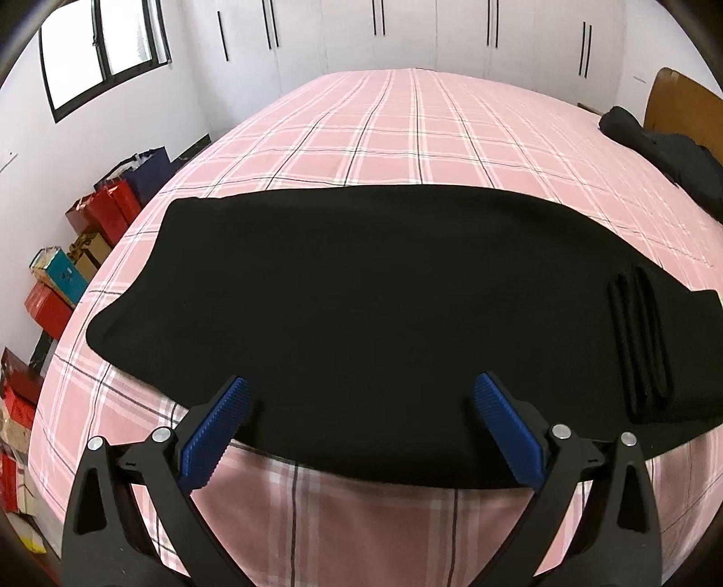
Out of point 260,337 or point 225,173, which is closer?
point 260,337

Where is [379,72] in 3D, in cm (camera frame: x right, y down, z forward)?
(7.9, -98.6, 94.9)

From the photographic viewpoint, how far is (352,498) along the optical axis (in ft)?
0.36

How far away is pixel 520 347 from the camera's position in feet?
0.53

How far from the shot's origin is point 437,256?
0.21 meters

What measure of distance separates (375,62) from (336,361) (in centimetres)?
219.6

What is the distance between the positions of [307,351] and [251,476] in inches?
3.29

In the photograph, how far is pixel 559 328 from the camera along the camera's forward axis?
0.17m

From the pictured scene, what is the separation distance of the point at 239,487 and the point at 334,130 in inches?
18.94

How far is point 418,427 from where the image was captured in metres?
0.13

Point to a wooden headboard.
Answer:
[678, 104]

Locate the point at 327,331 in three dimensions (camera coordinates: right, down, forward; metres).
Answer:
(-0.022, 0.024, 0.173)

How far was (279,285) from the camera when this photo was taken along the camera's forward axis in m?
0.20

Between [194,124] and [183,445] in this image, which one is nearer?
[183,445]

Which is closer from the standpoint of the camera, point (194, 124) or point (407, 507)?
point (407, 507)

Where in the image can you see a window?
(99, 49)

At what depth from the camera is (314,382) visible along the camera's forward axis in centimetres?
15.2

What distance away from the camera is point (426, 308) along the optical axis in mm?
181

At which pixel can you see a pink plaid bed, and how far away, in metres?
[406, 136], 0.381 metres

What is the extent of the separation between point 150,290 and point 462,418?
26.0cm
